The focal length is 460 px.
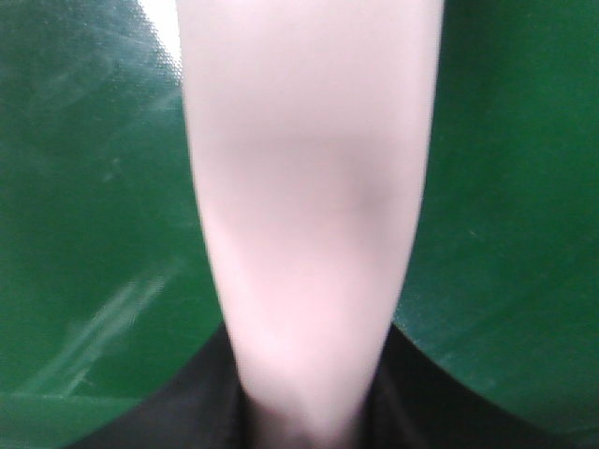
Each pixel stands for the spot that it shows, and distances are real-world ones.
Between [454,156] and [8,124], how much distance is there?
16.1cm

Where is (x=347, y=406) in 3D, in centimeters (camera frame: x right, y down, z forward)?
(0.9, 3.7, 8.7)

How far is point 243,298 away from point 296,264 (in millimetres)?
13

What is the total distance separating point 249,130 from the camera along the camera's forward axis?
2.90 inches

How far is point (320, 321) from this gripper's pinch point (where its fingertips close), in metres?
0.04

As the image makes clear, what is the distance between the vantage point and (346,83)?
0.236 ft

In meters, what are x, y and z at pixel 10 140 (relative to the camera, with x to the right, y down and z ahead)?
(-0.107, -0.025, 0.171)

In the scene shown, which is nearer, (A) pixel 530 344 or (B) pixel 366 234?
(B) pixel 366 234

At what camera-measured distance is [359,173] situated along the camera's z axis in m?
0.08

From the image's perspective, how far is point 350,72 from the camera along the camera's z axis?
71mm

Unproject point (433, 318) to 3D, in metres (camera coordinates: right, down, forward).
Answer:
(0.053, 0.044, 0.185)

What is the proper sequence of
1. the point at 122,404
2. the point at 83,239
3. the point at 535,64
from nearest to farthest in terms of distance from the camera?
the point at 535,64
the point at 83,239
the point at 122,404

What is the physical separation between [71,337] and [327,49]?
0.588 ft

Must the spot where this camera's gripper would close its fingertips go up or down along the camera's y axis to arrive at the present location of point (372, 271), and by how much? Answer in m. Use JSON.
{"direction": "up", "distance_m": 0.019}

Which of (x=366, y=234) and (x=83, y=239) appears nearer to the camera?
(x=366, y=234)

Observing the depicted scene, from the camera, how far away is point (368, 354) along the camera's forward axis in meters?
0.09

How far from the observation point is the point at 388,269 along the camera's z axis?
8.5 centimetres

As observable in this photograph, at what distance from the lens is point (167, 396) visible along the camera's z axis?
72 millimetres

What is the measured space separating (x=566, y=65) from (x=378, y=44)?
0.378ft

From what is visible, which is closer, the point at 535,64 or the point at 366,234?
the point at 366,234

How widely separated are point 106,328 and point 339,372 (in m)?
0.14

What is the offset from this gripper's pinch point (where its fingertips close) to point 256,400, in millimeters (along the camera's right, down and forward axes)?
(-8, 6, -34)

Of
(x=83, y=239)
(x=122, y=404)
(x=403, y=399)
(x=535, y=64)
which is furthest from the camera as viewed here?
(x=122, y=404)

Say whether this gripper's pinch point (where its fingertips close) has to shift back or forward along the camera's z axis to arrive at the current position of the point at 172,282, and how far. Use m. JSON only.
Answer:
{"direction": "forward", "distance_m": 0.065}

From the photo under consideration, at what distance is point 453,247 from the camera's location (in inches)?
6.91

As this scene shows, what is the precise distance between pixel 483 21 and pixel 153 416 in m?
0.15

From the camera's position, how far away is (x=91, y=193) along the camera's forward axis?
0.17m
